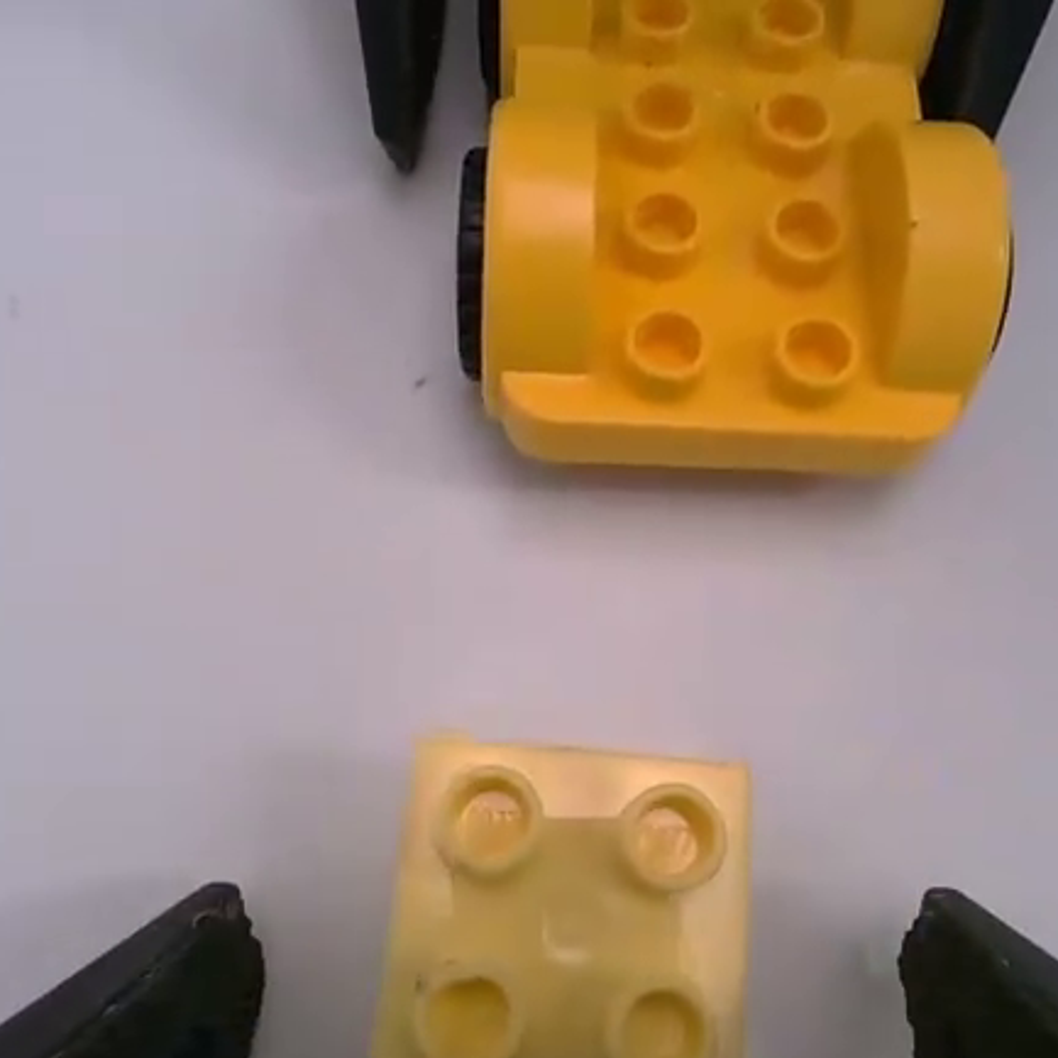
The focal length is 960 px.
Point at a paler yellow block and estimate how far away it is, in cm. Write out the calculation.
Pixel: (560, 1003)
Edges: (387, 955), (743, 965)
Apparent span = √((743 - 387)² + (965 - 955)²) = 356 px
True span ≈ 3.1 cm
Depth = focal length × true span / apparent span = 960 × 3.1 / 356 = 8.4 cm
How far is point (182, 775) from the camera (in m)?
0.106
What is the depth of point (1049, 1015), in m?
0.067
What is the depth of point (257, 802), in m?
0.106
